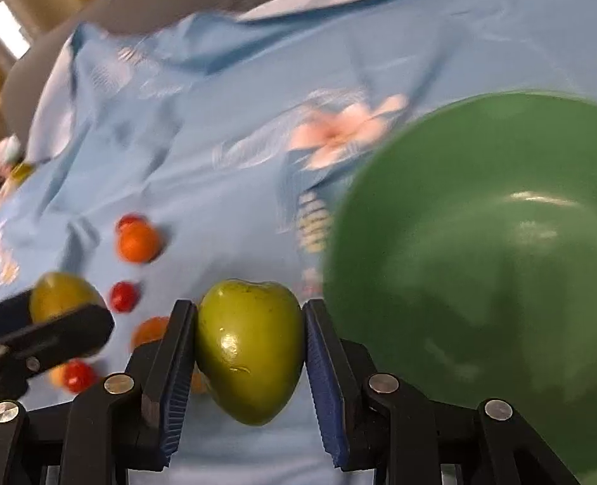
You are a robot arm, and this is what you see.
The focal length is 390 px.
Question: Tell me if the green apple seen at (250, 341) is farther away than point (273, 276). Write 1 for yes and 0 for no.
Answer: 0

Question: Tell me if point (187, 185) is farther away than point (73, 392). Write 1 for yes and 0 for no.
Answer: 1

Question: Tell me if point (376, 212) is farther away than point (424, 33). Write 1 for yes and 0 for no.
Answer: 0

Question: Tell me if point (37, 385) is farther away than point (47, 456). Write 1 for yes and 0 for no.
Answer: 1

